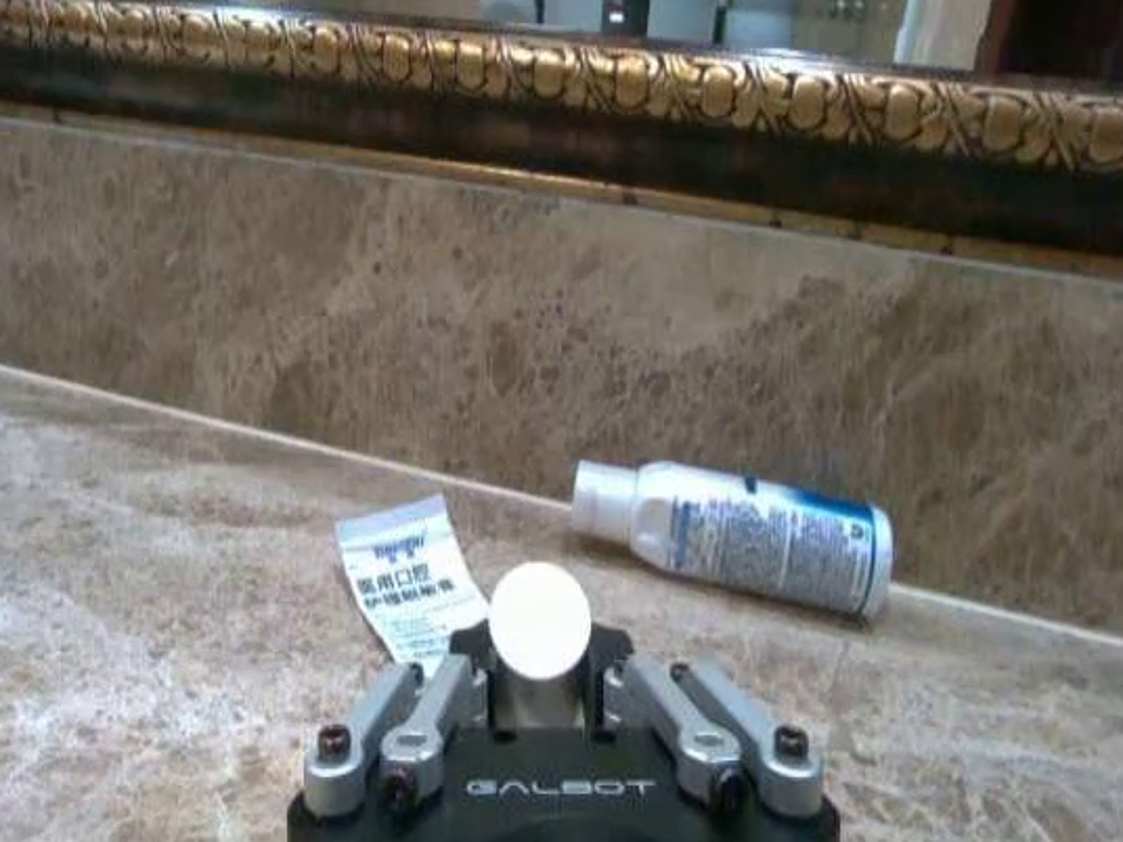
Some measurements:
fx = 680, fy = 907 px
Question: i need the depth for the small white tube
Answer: About 7.7 in

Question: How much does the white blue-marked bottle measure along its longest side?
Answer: About 5.5 in

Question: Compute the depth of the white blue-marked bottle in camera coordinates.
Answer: About 12.0 in

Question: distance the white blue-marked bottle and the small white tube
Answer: About 5.8 in

